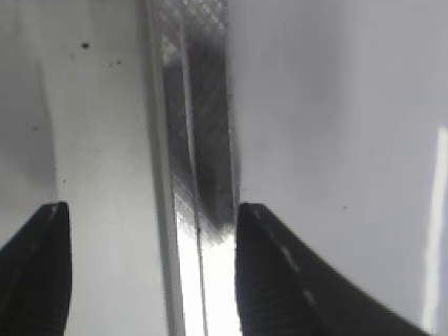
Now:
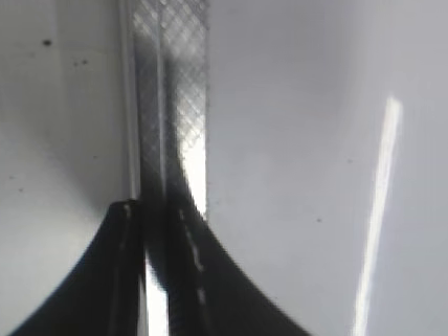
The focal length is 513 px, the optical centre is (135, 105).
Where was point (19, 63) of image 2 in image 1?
[60, 65]
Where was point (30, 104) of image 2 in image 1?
[71, 102]
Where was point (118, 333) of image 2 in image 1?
on the gripper
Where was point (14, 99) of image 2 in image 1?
[56, 98]
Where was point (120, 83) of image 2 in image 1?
[151, 80]
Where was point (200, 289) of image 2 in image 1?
on the gripper
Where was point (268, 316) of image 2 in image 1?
on the gripper
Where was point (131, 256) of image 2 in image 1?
on the gripper
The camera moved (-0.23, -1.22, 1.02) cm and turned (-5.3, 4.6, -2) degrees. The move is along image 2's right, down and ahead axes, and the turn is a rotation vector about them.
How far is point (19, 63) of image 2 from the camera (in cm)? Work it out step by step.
Match in image 1: (60, 65)
Lens distortion: small
With the camera's turn undone = (60, 65) rotated by (5.3, -4.6, 2) degrees = (18, 12)
Shift in y = 12 - 63 = -51 px
Pixels from centre = 12 - 105 = -93 px
Depth = (focal length * move down - pixels from centre * move ahead) / shift = (513 * (-1.22) - (-93) * 1.02) / (-51) = (-625.86 - (-94.86)) / (-51) = -531 / (-51) = 10.4 cm
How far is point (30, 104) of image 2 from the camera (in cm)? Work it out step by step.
Match in image 1: (71, 102)
Lens distortion: small
With the camera's turn undone = (71, 102) rotated by (5.3, -4.6, 2) degrees = (29, 51)
Shift in y = 51 - 104 = -53 px
Pixels from centre = 51 - 105 = -54 px
Depth = (focal length * move down - pixels from centre * move ahead) / shift = (513 * (-1.22) - (-54) * 1.02) / (-53) = (-625.86 - (-55.08)) / (-53) = -570.78 / (-53) = 10.8 cm
